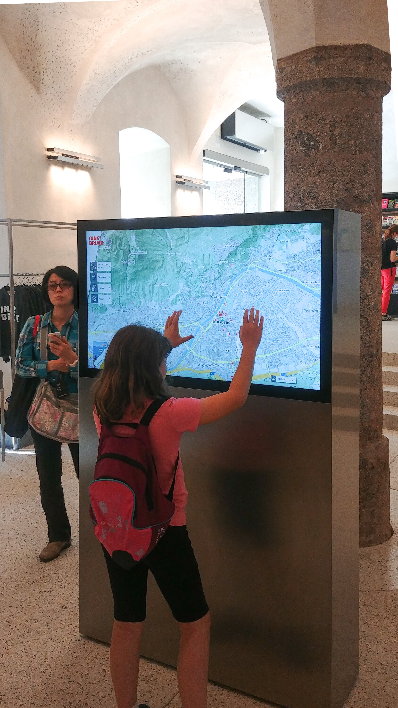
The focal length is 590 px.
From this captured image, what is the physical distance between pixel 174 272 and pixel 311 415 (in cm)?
65

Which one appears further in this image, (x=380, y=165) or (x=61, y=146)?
(x=61, y=146)

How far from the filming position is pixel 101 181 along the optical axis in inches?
328

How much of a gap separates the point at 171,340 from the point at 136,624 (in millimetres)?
846

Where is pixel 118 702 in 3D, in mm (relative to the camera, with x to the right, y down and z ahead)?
(-233, 1003, 1703)

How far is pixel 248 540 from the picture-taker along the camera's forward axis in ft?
6.40

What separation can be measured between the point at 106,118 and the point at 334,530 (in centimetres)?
777

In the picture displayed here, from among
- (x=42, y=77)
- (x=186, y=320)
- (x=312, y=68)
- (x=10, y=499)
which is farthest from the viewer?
(x=42, y=77)

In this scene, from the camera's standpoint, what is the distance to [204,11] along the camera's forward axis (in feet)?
24.0

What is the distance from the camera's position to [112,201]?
8.62 m

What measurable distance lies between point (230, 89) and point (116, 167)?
2.54 metres

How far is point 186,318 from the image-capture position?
77.4 inches

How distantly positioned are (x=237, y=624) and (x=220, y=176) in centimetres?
1350

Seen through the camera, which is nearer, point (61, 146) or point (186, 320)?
point (186, 320)

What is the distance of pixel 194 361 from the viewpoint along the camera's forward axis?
197 centimetres

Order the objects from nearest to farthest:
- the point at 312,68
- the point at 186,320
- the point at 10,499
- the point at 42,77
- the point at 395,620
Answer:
the point at 186,320 < the point at 395,620 < the point at 312,68 < the point at 10,499 < the point at 42,77

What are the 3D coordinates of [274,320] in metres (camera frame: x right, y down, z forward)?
(0.23, -0.10, 1.79)

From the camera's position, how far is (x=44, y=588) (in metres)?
2.79

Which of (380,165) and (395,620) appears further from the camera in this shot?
(380,165)

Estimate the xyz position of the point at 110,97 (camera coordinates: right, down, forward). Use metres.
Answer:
(-1.26, -3.64, 8.39)

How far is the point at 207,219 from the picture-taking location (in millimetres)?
1878

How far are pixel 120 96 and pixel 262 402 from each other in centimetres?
794

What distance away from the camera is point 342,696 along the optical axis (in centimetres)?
193
